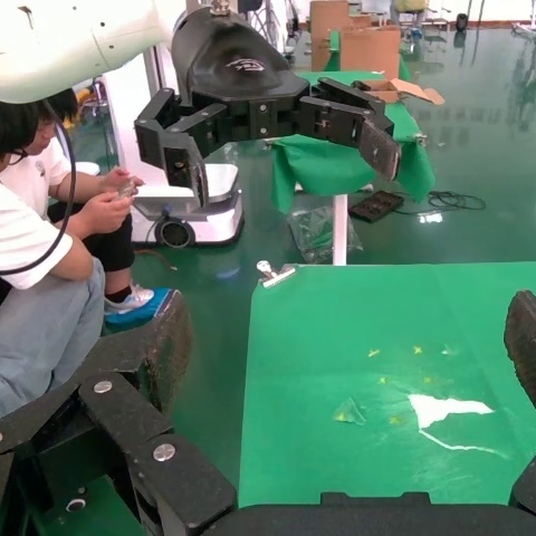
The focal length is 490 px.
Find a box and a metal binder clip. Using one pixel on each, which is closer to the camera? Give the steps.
Box: pixel (369, 44), depth ≈ 260.2 cm
Metal binder clip: pixel (274, 278), depth ≈ 86.5 cm
Compare the depths: 86.5 < 260.2
Closer to the camera: metal binder clip
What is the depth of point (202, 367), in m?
1.68
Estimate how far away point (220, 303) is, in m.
1.99
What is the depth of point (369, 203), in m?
2.53
